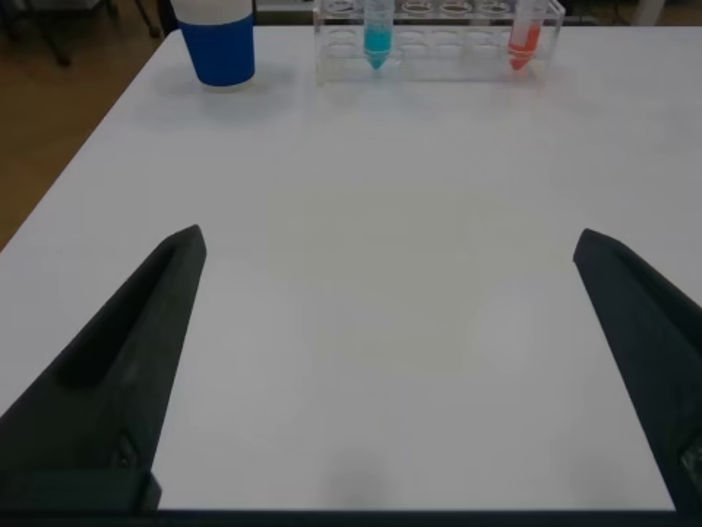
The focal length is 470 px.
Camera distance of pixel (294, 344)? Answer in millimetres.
about 268 millimetres
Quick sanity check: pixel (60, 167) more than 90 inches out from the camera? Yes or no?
no
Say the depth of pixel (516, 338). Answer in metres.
about 0.270 metres
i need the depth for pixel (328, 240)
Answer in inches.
about 12.9 inches
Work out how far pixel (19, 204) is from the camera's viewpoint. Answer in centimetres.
about 149.3 centimetres
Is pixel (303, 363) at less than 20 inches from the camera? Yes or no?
yes
